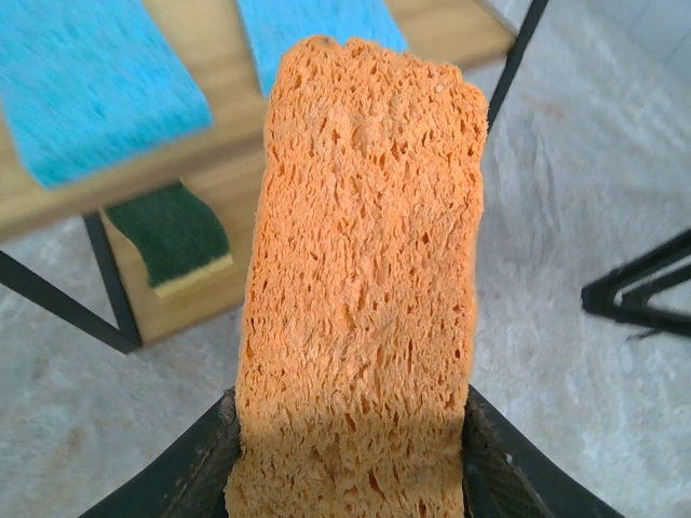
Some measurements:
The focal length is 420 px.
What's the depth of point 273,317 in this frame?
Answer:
Approximately 8.1 centimeters.
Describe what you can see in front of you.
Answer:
An orange, porous sponge is held between dark gripper fingers at the bottom of the view. Behind it is a wooden rack with black metal supports, with two blue sponge-like pieces on the upper shelf and a green and yellow scrubbing sponge on the lower one. The rack stands on a mottled grey surface.
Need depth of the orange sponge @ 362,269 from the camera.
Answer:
Approximately 8.1 centimeters.
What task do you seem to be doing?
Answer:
Moving sponges to or from a shelf
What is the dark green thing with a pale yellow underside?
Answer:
It is a scrubbing sponge with a wavy-edged green scouring side.
